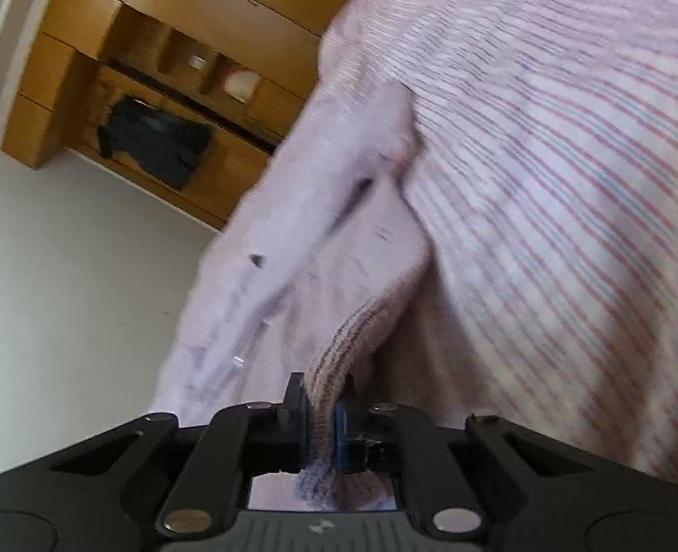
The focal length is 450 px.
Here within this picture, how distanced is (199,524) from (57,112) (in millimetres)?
4124

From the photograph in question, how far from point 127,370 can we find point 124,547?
2727 mm

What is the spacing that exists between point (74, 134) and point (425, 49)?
415.6 cm

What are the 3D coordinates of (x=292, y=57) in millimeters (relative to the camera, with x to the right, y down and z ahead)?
(-292, -1411, 2693)

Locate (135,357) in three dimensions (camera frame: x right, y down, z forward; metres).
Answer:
(-1.225, 0.487, 2.518)

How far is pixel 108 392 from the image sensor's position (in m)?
2.27

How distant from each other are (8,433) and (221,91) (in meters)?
2.75

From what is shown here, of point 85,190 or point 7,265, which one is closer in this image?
point 7,265

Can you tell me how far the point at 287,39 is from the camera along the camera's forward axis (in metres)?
2.63

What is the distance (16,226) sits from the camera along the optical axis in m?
2.73

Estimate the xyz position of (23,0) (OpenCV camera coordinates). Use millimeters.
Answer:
(-2442, -2174, 2413)

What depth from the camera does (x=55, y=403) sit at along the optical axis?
205.1 cm

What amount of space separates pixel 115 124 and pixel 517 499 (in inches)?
153.21

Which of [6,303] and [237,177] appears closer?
[6,303]

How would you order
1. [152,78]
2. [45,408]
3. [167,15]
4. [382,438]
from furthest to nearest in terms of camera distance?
[152,78], [167,15], [45,408], [382,438]

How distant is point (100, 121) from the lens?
3480 mm

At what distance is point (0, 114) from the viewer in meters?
3.00

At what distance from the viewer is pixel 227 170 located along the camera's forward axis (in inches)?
138.53

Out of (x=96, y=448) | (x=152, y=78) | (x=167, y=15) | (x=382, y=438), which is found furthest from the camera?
(x=152, y=78)

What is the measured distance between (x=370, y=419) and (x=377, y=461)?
0.01 m

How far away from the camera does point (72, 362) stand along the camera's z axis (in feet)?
7.49

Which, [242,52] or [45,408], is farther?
[242,52]

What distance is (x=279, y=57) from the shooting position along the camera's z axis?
2.69 m
